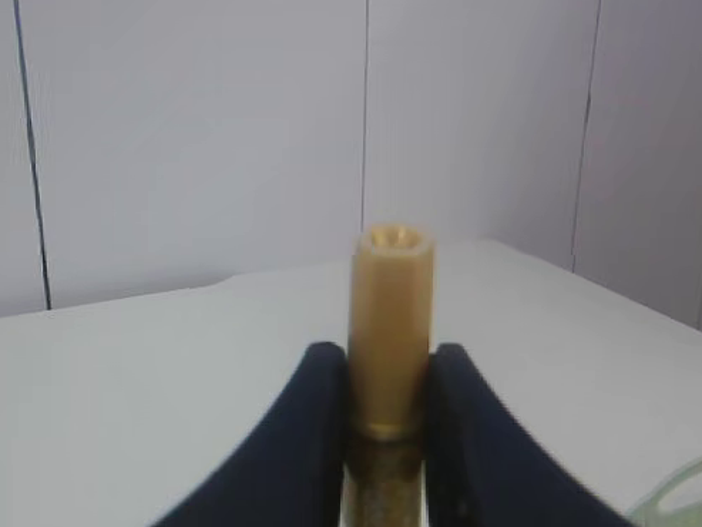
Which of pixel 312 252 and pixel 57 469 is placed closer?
pixel 57 469

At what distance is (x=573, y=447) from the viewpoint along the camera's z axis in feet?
1.875

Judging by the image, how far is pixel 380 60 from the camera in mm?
872

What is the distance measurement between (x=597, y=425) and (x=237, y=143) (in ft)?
1.646

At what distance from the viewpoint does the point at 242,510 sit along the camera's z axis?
74mm

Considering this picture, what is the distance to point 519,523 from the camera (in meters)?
0.071

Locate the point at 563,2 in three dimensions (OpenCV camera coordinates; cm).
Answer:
(29.8, -36.6, 95.4)

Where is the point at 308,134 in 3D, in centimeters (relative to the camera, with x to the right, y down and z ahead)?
(-5.4, -16.2, 87.0)

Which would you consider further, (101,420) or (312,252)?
(312,252)

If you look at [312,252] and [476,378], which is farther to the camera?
[312,252]

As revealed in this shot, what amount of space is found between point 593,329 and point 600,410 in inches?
6.73

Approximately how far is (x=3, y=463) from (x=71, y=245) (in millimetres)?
314

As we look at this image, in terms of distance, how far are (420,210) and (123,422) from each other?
526mm

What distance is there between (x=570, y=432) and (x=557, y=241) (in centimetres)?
57.2

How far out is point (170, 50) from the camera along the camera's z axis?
0.765 m

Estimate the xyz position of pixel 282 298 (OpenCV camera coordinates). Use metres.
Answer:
(-0.080, 0.041, 0.835)

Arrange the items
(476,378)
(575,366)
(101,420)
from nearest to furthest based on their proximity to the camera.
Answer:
(476,378) → (101,420) → (575,366)

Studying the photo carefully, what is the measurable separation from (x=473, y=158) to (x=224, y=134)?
0.365 meters

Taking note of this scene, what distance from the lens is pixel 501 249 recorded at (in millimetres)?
1020

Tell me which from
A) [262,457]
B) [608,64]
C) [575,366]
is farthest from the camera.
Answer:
[608,64]

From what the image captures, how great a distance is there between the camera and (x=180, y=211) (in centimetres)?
83.8

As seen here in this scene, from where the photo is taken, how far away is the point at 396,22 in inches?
33.88

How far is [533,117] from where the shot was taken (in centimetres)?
100.8
